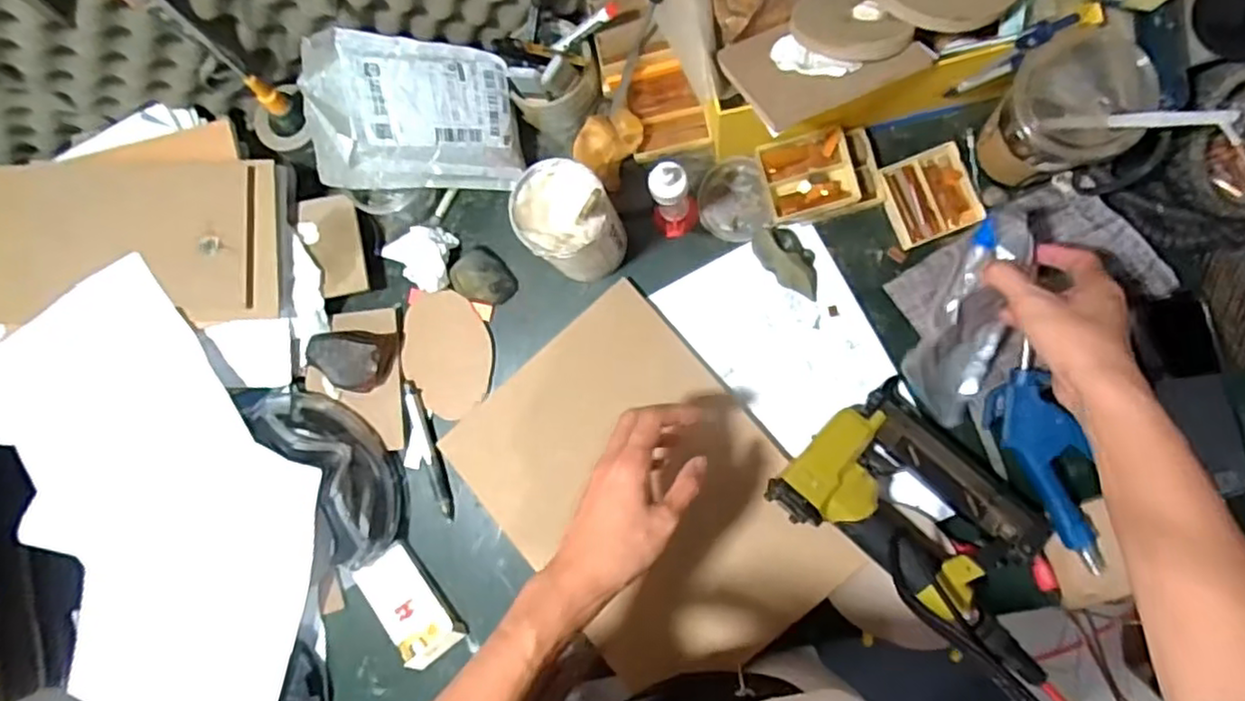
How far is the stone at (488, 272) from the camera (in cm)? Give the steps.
Edge pixels: (457, 258), (512, 297)
Real span ≈ 6.4 cm
Apparent span = √((512 - 457)² + (297 - 258)²) = 67 px
Focal length ≈ 670 px
Distance from the camera = focal length × real span / apparent span = 670 × 6.4 / 67 = 64.0 cm
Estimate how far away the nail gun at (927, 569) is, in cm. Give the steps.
Edge pixels: (802, 450), (1065, 700)
Real span ≈ 29.7 cm
Apparent span = √((1065 - 802)² + (700 - 450)²) = 363 px
Distance from the camera = focal length × real span / apparent span = 670 × 29.7 / 363 = 54.8 cm
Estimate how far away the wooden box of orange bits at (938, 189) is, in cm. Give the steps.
Edge pixels: (886, 213), (971, 178)
Real span ≈ 8.1 cm
Apparent span = √((971 - 886)² + (213 - 178)²) = 92 px
Distance from the camera = focal length × real span / apparent span = 670 × 8.1 / 92 = 59.0 cm
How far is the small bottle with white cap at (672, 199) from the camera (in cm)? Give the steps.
Edge pixels: (664, 160), (680, 237)
Real span ≈ 6.6 cm
Apparent span = √((680 - 664)² + (237 - 160)²) = 79 px
Distance from the camera = focal length × real span / apparent span = 670 × 6.6 / 79 = 56.0 cm
